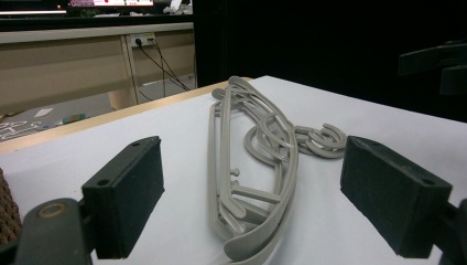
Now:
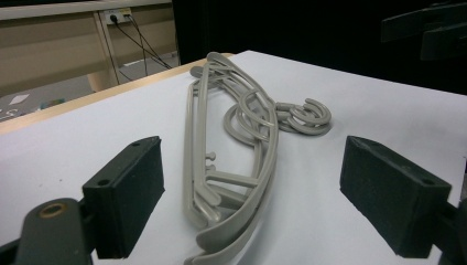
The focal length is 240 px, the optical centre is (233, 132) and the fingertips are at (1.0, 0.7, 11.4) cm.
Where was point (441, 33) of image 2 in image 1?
[460, 71]
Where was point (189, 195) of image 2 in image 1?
[215, 209]
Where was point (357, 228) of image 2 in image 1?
[376, 249]
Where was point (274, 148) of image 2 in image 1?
[295, 168]
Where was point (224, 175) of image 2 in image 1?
[248, 189]
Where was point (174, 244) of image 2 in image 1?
[200, 253]
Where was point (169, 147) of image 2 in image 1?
[191, 165]
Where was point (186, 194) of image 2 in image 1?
[211, 208]
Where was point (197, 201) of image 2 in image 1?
[223, 213]
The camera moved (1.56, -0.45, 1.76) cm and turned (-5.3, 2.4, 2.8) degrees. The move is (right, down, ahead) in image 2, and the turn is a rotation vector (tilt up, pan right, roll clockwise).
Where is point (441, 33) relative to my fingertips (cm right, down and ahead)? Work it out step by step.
Same point in image 1: (460, 71)
Lens distortion: small
With the camera's turn undone = (460, 71) rotated by (5.3, -2.4, -2.8) degrees = (444, 39)
Shift in y = 39 - 33 = 6 px, too small to triangulate
Estimated depth: about 18.5 cm
Right of the camera: about 16.2 cm
Down from the camera: about -7.7 cm
From the fingertips = (right, down, depth) - fingertips = (16.2, -7.7, 18.5) - (1.0, 0.7, 11.4) = (15.2, -8.4, 7.1) cm
If I closed now, would that point be between the fingertips? no
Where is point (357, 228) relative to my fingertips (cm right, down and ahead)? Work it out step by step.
Same point in image 1: (376, 249)
Lens distortion: small, but the point shifts too little to triangulate reliably
Estimated depth: about 21.3 cm
Right of the camera = (x - centre x) * depth / focal length = (357 - 233) * 21.3 / 240 = 11.0 cm
Down from the camera = (y - centre y) * depth / focal length = (228 - 132) * 21.3 / 240 = 8.5 cm
From the fingertips = (right, down, depth) - fingertips = (11.0, 8.5, 21.3) - (1.0, 0.7, 11.4) = (10.0, 7.8, 9.9) cm
If I closed now, would that point be between the fingertips? no
